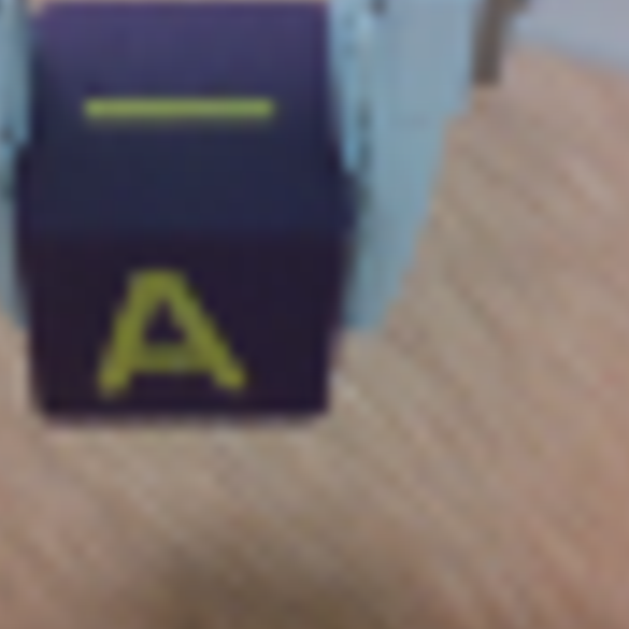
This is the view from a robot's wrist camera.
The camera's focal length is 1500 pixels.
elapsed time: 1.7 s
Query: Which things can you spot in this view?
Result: I can see a dark block with yellow-green markings, light blue pieces beside it, and a brownish surface with a faint grain.
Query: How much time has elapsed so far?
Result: The elapsed time is 1.7 s.
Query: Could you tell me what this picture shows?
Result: It's a blurry close-up of a dark purple block marked with a yellow-green letter A and a bar, set between light blue parts over a brownish surface.
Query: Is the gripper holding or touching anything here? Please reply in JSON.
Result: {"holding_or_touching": "dark purple block"}
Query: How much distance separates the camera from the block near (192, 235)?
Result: 6.4 inches.
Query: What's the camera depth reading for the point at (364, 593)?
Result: 9.7 inches.
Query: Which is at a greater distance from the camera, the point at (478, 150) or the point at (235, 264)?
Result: The point at (478, 150).
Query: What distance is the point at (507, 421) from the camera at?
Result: 10.5 inches.
